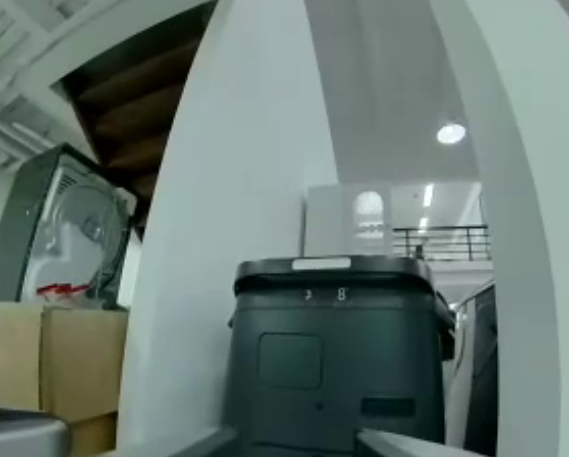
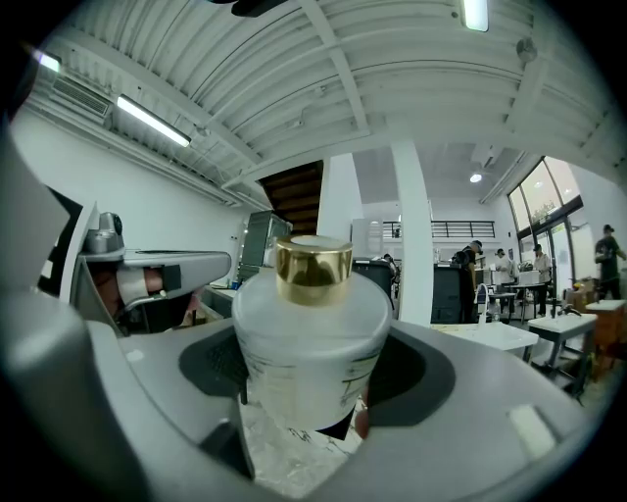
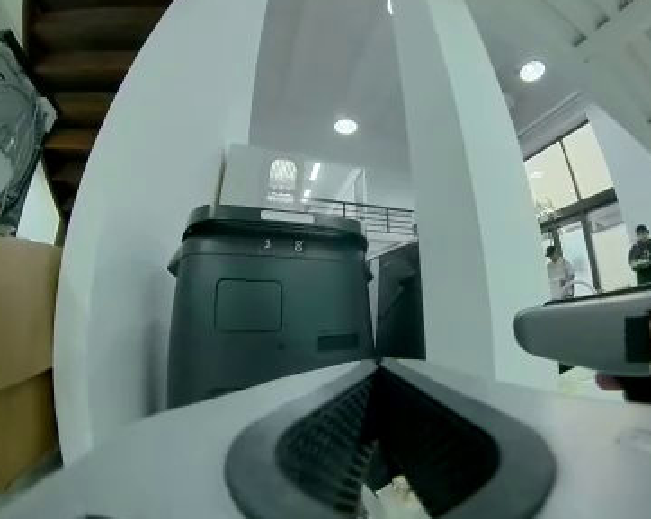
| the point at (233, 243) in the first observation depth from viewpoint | 112 cm |
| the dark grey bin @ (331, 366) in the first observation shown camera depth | 61 cm |
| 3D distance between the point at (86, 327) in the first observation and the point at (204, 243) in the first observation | 43 cm |
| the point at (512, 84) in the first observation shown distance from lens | 40 cm |
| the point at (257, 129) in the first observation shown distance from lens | 142 cm |
